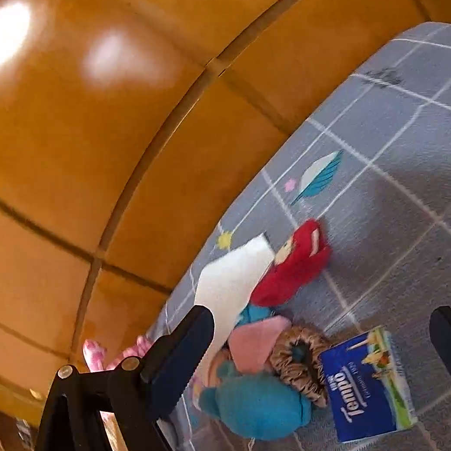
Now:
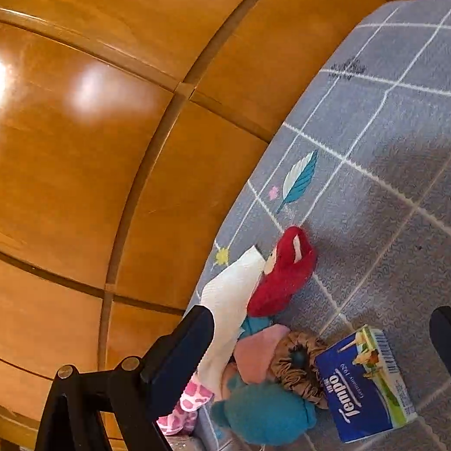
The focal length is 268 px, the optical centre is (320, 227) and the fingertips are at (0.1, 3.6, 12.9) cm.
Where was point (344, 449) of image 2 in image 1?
[336, 450]
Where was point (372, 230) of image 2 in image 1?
[391, 235]
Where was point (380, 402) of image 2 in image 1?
[387, 403]
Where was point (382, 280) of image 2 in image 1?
[397, 285]
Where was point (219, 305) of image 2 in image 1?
[217, 291]
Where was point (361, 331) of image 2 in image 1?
[374, 331]
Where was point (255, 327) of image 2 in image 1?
[254, 316]
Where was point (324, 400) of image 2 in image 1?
[323, 398]
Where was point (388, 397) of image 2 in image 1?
[396, 398]
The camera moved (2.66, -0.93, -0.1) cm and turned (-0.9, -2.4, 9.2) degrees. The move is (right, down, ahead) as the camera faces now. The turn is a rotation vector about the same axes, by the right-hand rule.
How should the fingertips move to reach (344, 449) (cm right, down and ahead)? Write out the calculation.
Match in image 1: (336, 450)
Lens distortion: too large to triangulate
Depth ~ 15.9 cm
Right of the camera ~ 1.9 cm
Down from the camera ~ 17.8 cm
From the fingertips = (right, down, depth) - fingertips = (1.9, 17.8, 15.9) - (0.1, 3.6, 12.9) = (1.8, 14.2, 3.0) cm
Between the fingers? no
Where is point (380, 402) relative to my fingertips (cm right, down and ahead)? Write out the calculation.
Match in image 1: (387, 403)
Lens distortion: too large to triangulate
Depth ~ 13.6 cm
Right of the camera ~ 3.7 cm
Down from the camera ~ 10.7 cm
From the fingertips = (right, down, depth) - fingertips = (3.7, 10.7, 13.6) - (0.1, 3.6, 12.9) = (3.6, 7.1, 0.7) cm
Between the fingers? no
